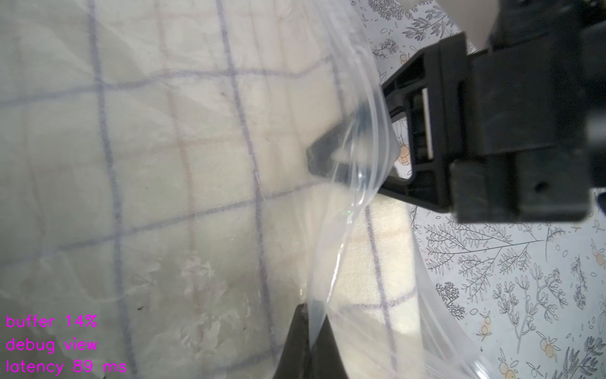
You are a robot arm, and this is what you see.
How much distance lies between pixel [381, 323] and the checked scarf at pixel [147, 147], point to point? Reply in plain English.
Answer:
It comes to 16.5 centimeters.
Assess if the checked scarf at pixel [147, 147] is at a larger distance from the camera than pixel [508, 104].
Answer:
yes
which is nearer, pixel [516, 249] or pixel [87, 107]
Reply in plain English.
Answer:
pixel [87, 107]
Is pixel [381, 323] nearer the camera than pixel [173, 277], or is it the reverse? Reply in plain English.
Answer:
Pixel [173, 277].
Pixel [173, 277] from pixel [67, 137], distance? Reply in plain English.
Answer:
roughly 8.3 centimeters
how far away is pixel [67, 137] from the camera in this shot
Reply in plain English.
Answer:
Estimated at 10.6 centimeters.
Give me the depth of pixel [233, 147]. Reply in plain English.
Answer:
The depth is 12.2 centimeters.
